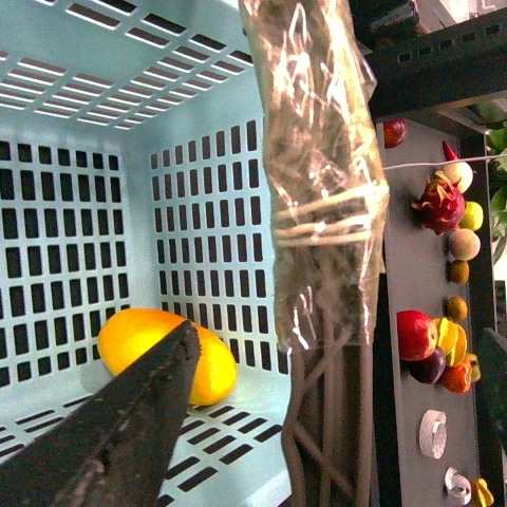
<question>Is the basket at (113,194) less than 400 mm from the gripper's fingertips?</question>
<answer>Yes.</answer>
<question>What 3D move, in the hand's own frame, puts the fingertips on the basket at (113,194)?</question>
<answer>168 mm to the left, 73 mm down, 252 mm forward.</answer>
